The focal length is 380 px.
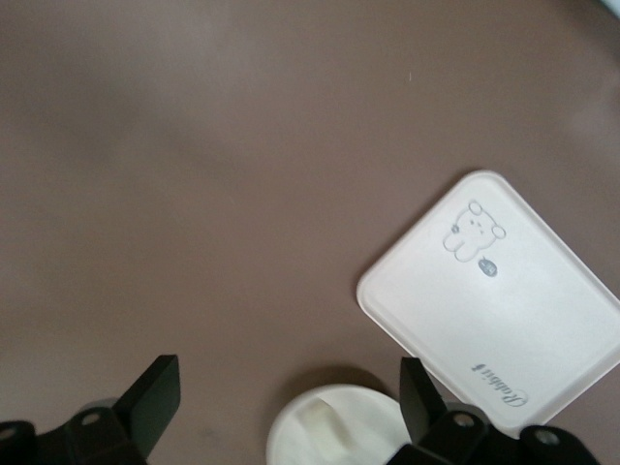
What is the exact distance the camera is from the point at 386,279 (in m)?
0.455

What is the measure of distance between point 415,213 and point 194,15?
33.0 cm

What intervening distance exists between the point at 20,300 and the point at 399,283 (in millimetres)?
472

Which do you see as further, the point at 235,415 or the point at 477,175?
the point at 235,415

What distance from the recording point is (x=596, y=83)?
1.363 feet

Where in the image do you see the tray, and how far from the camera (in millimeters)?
(523, 310), 464 millimeters

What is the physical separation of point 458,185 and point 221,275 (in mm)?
302

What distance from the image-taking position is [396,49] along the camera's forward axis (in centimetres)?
41.0

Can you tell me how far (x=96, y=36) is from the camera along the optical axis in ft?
1.340

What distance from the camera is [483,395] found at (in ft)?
1.595

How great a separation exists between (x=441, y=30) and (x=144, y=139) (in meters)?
0.353

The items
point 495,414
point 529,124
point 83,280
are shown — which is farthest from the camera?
point 495,414

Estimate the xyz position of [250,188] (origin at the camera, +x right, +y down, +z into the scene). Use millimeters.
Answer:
(-73, -56, 439)

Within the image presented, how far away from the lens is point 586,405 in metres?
0.491

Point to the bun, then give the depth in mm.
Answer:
[322,424], 489 mm

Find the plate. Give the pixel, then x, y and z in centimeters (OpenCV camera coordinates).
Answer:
(378,439), at (8.6, 26.8, 49.4)

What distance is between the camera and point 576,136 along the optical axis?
426 millimetres

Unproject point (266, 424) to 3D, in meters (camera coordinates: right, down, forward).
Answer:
(-0.062, 0.251, 0.499)

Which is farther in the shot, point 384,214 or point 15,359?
point 15,359

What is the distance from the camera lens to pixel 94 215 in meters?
0.446
